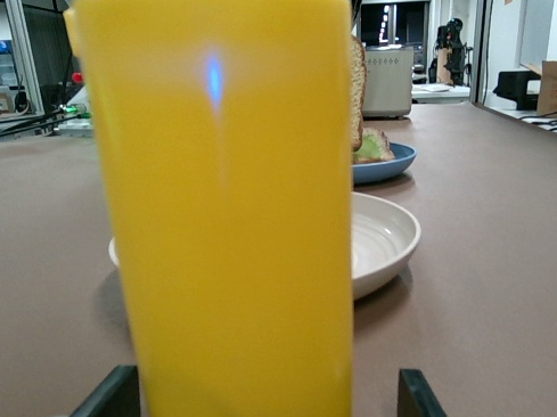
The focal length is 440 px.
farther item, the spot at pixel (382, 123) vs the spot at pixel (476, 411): the spot at pixel (382, 123)
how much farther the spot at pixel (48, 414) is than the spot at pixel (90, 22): 10.0 cm
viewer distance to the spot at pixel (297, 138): 7.7 cm
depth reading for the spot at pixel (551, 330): 20.4 cm
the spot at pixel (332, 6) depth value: 7.6 cm
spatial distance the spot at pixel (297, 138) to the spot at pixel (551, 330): 19.4 cm
